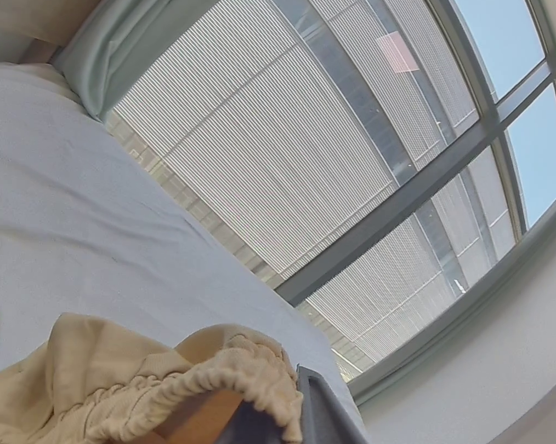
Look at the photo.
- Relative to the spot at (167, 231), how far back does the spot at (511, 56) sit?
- roughly 0.45 meters
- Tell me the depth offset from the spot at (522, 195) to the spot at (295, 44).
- roughly -0.56 meters
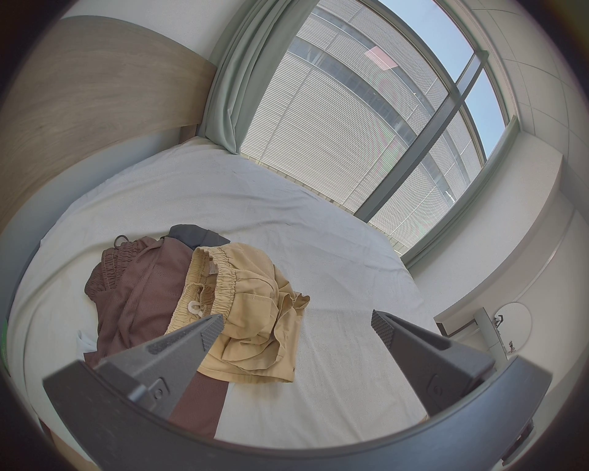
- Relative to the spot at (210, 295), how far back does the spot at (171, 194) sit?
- roughly 0.17 meters
